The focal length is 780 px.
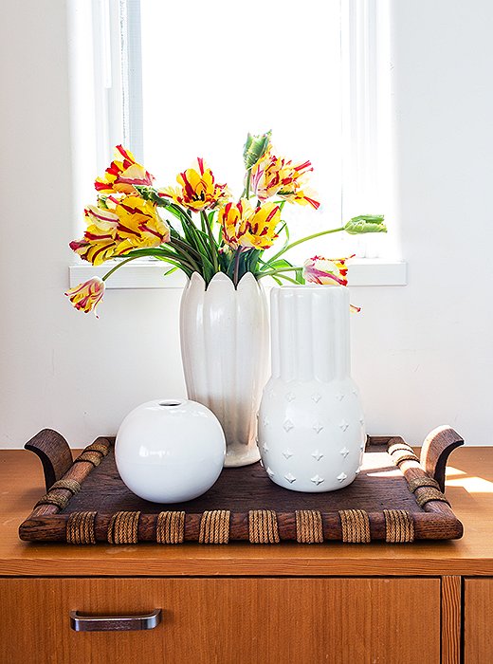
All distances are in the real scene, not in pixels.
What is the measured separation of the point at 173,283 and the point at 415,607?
767 millimetres

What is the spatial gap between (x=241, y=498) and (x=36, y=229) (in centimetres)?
70

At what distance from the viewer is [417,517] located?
1023 mm

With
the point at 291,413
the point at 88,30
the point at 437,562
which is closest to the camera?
the point at 437,562

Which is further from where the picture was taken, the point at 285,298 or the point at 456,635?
the point at 285,298

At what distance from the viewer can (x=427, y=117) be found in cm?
148

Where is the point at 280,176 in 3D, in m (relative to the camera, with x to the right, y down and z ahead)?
(0.05, -0.24, 1.21)

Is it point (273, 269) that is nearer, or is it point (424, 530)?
point (424, 530)

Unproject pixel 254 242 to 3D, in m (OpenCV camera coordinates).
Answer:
(0.01, -0.13, 1.17)

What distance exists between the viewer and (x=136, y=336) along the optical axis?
60.1 inches

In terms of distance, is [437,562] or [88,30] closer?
[437,562]

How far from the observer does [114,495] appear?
1.16 metres

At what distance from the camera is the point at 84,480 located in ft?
4.04

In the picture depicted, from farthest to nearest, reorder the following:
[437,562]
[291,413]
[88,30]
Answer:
[88,30] → [291,413] → [437,562]

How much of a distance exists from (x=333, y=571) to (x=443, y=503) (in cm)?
21

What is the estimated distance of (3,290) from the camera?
1.52 m

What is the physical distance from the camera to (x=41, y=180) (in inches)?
58.9

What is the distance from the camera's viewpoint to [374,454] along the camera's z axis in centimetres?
137

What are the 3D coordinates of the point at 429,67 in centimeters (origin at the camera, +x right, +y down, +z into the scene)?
(35, -50, 147)

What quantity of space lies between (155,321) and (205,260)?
0.28m

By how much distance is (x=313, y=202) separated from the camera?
1282 mm

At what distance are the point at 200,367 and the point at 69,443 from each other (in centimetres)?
42

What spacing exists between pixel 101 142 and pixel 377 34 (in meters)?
0.59
